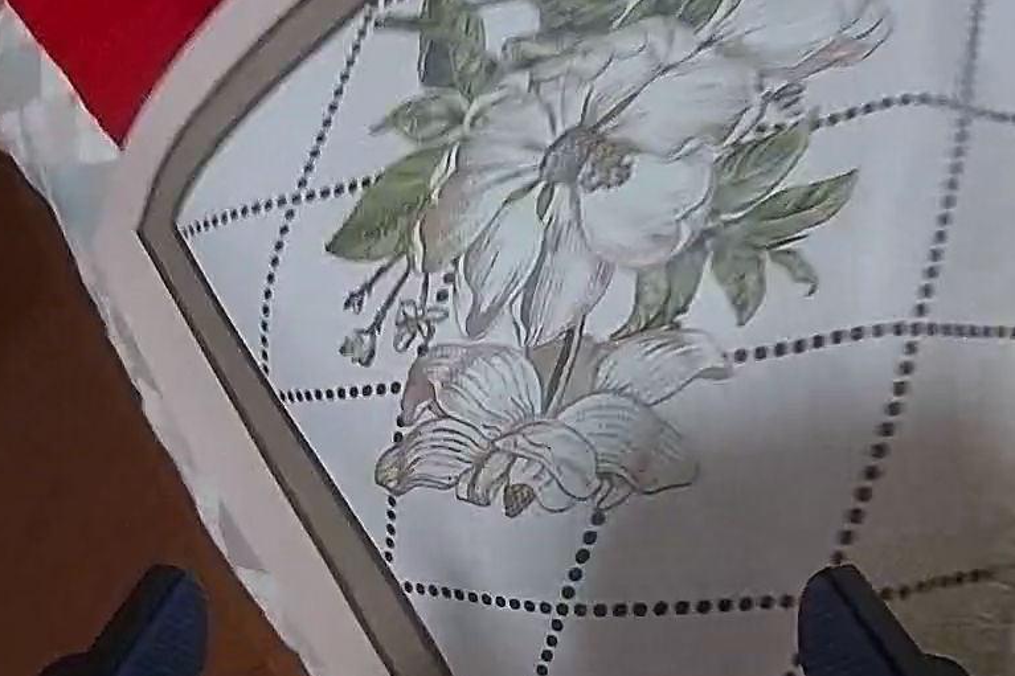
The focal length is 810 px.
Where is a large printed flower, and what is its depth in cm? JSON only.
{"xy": [582, 166], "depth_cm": 19.1}
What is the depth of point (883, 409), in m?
0.16
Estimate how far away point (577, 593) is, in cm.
18.1
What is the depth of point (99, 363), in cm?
83.5
